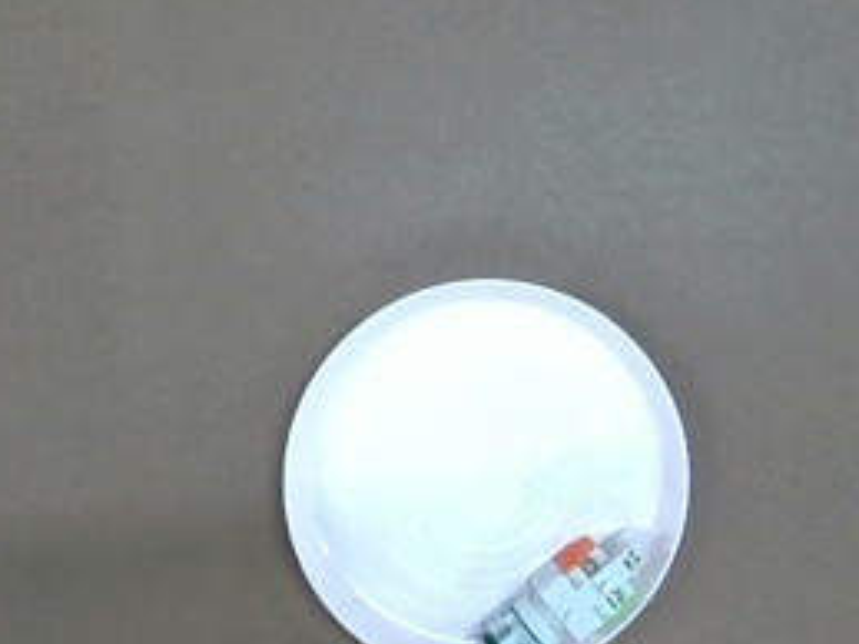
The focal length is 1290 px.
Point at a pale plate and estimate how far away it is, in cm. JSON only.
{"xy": [489, 423], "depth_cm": 59.6}
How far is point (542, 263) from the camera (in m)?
0.589
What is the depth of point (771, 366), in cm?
59.4
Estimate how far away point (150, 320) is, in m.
0.593
